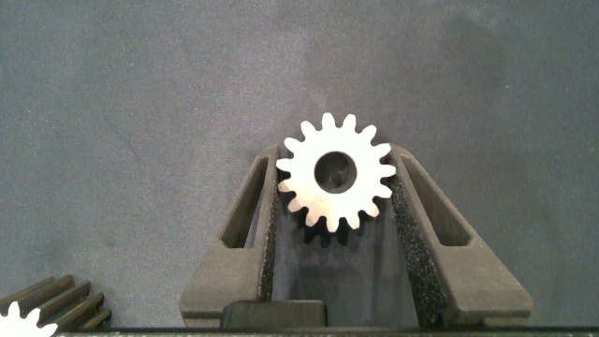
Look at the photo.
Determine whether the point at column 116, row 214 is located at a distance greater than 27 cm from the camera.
No.

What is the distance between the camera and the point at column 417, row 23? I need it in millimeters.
The point at column 417, row 23 sits about 128 mm away.

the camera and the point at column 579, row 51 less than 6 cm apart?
No.

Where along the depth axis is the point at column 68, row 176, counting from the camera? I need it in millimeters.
About 135 mm.

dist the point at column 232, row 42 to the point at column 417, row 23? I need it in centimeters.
7.9 cm

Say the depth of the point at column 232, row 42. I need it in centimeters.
I'd say 13.0 cm.

